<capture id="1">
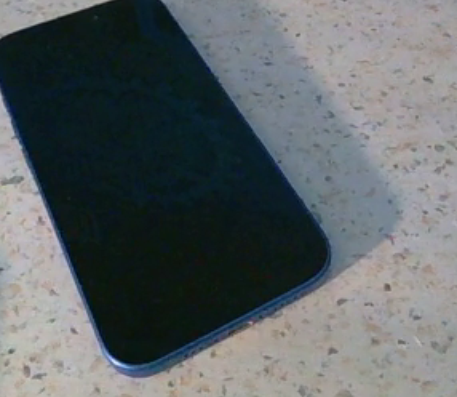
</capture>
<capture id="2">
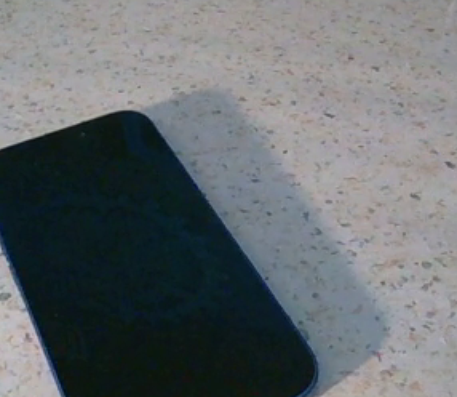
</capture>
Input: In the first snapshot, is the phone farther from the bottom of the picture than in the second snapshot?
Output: Yes.
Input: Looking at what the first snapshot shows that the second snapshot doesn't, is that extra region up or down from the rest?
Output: Down.
